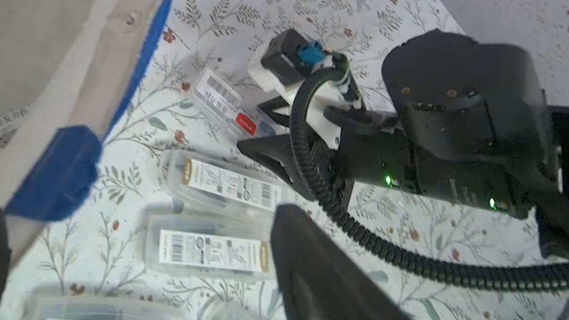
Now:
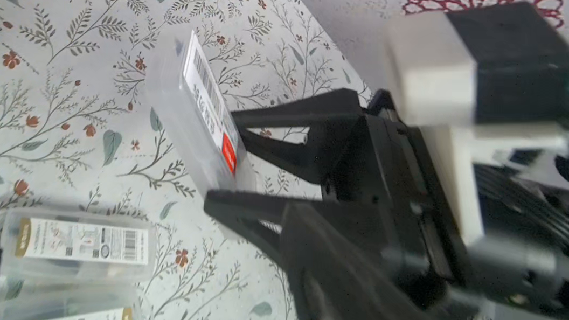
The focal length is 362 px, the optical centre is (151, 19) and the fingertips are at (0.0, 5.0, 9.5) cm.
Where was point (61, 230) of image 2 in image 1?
[213, 172]
